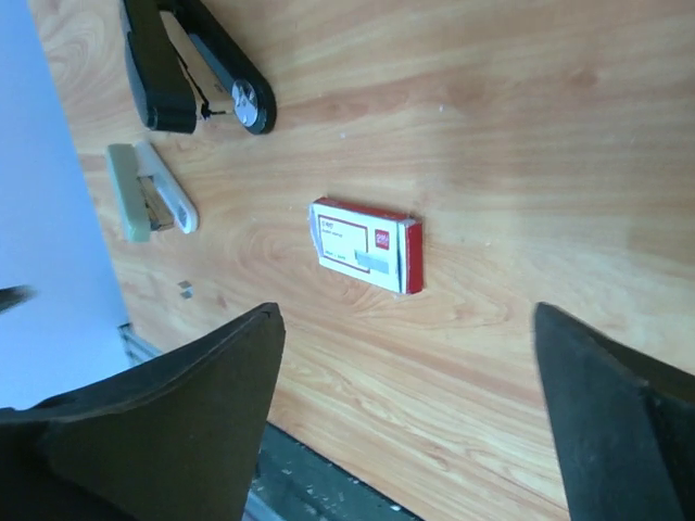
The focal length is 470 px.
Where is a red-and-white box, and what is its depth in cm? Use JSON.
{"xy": [366, 238], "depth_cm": 24.4}
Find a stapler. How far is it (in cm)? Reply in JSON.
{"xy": [187, 60], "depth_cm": 27.9}
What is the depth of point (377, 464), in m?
0.328
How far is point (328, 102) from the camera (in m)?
0.250
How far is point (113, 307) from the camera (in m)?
0.727
